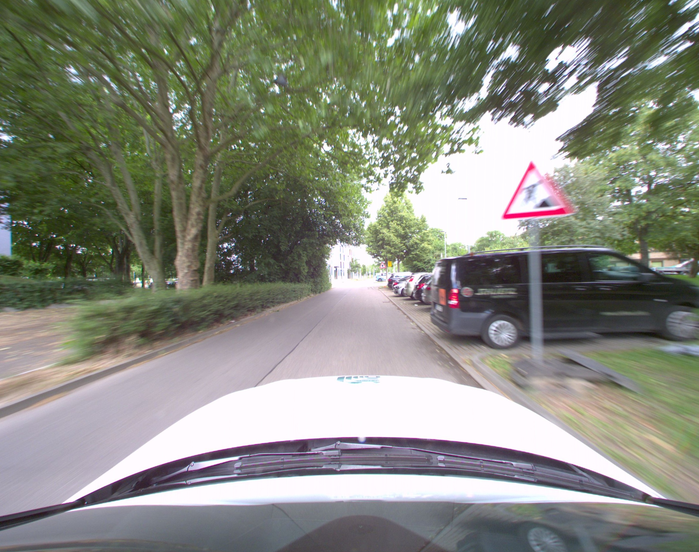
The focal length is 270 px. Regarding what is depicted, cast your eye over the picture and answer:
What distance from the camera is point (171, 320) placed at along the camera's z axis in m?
6.02

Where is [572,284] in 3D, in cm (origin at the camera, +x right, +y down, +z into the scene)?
(421, 16, 498)

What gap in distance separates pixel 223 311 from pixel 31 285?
12.5m

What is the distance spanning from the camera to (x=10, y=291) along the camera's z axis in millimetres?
12821

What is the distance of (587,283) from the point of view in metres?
4.87

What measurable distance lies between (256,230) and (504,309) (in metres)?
12.4

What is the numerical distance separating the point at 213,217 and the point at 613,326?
47.8ft

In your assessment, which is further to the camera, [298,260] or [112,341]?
[298,260]

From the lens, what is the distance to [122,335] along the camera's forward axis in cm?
510

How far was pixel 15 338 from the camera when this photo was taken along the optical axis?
7.00 metres

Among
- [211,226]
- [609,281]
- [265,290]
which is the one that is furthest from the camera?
[211,226]

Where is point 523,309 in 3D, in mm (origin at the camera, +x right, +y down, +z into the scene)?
(3313, 626, 5052)

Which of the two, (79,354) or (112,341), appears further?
(112,341)

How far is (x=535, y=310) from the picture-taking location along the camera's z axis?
504 cm

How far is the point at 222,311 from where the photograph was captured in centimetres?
811

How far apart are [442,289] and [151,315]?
6079 mm

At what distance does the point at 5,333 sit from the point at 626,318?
15.0 metres

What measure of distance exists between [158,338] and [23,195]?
14087 mm

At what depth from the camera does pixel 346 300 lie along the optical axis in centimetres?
1632

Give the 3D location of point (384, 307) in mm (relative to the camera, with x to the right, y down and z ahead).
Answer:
(1616, 1453, 12428)

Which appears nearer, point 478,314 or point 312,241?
point 478,314

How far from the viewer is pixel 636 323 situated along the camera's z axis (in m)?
4.91

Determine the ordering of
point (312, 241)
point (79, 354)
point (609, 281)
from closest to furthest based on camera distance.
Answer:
point (79, 354) < point (609, 281) < point (312, 241)
